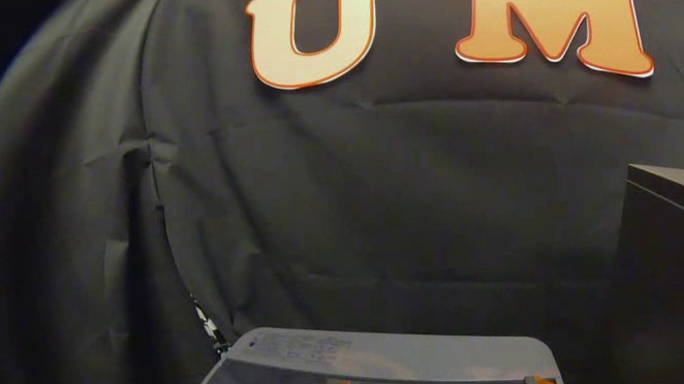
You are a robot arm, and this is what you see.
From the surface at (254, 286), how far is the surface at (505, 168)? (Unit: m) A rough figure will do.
0.66 m
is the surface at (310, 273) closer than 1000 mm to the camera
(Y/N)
Y
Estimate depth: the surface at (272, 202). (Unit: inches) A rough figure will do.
29 in
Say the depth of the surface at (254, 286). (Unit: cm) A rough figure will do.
82 cm
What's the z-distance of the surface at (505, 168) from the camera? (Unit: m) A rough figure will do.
0.53 m
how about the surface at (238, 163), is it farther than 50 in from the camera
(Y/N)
N
